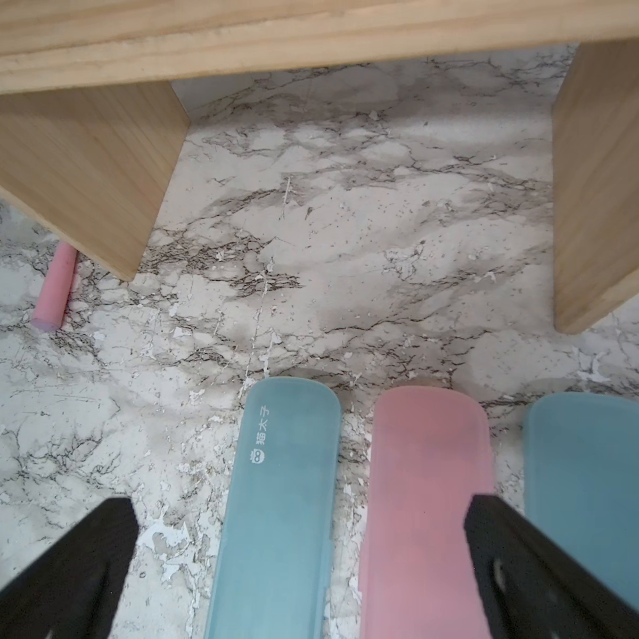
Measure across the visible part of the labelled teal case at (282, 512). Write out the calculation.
Physical size ≈ 7.5 cm
Edge pixels: (226, 504), (332, 520)
Size in the image = √((332 - 226)² + (520 - 504)²) = 107 px
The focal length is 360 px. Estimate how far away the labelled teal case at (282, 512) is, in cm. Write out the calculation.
Depth = focal length × physical size / size in the image = 360 × 7.5 / 107 = 25.2 cm
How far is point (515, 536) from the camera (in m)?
0.077
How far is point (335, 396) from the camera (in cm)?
26.4
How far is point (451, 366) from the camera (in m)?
0.267
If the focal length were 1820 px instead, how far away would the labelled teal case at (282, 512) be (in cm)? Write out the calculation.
Depth = focal length × physical size / size in the image = 1820 × 7.5 / 107 = 127.6 cm
